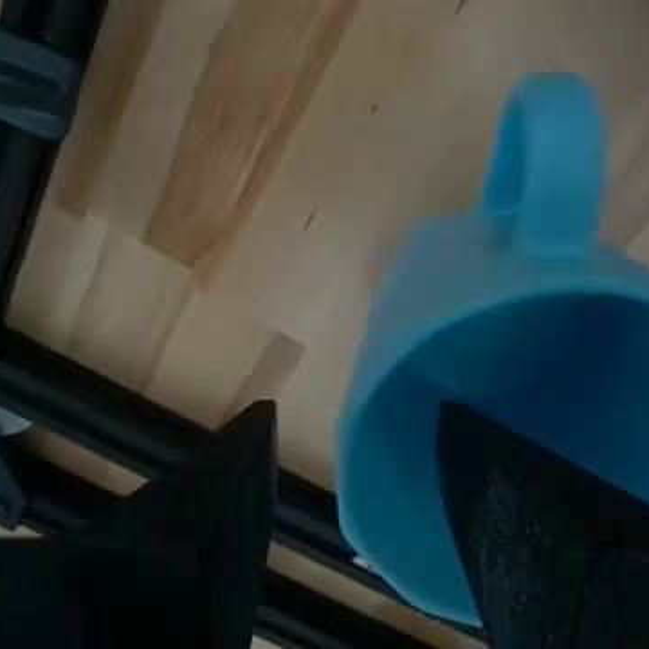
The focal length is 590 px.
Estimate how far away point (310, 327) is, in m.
0.190
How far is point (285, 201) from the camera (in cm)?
17.5
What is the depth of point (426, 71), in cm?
15.7
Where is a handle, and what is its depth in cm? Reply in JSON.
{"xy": [545, 173], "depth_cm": 8.9}
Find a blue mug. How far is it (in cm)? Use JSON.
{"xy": [529, 327], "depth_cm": 15.7}
